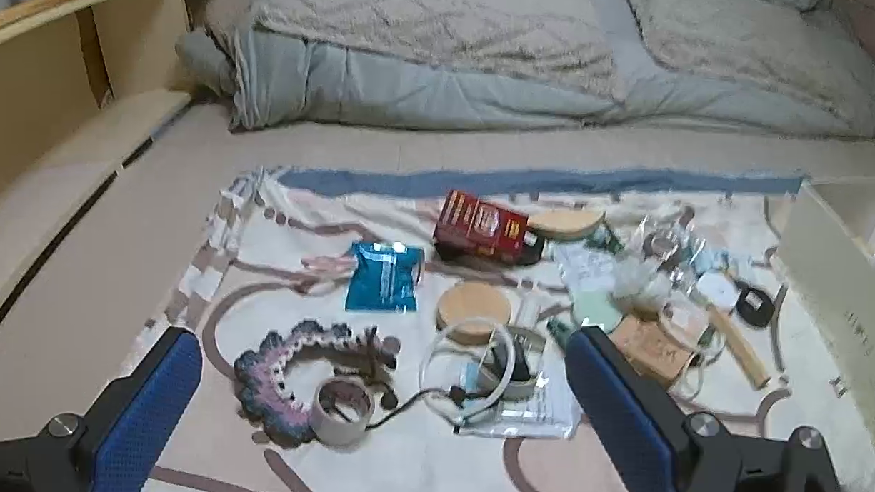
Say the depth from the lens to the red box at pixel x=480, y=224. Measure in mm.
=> 428 millimeters
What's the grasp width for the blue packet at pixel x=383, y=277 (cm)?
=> 6.1 centimeters
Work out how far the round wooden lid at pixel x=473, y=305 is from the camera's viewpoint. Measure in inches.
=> 15.0 inches
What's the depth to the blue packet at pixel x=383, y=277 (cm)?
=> 39.6 centimeters
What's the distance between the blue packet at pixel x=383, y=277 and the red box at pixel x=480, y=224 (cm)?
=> 11.2 centimeters
